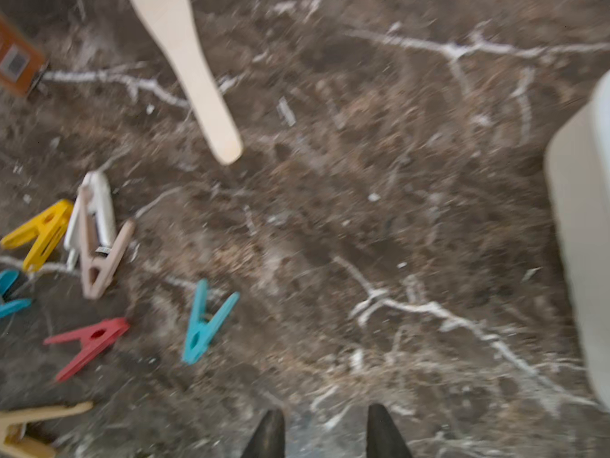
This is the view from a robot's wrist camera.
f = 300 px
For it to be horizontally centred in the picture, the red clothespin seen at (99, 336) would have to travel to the right.
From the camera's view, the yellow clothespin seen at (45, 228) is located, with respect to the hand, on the left.
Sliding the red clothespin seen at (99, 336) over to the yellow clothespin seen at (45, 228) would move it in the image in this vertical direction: up.
